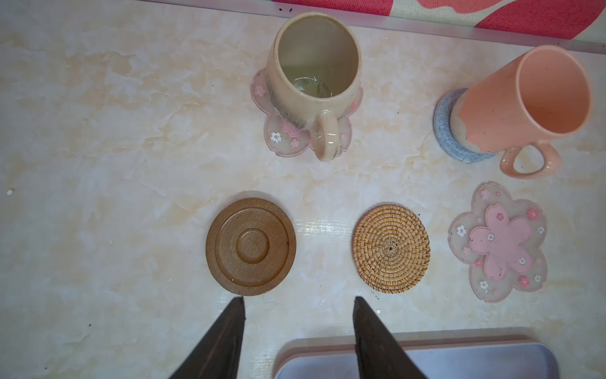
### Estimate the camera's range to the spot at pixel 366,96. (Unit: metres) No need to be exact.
0.30 metres.

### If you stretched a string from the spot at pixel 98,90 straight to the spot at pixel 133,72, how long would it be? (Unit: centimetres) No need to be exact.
5 centimetres.

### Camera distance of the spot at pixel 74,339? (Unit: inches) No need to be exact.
10 inches.

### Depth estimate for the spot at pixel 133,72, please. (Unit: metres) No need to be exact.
0.28 metres.

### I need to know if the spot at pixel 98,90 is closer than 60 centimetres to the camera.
Yes.

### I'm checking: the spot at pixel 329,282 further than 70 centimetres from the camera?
No.

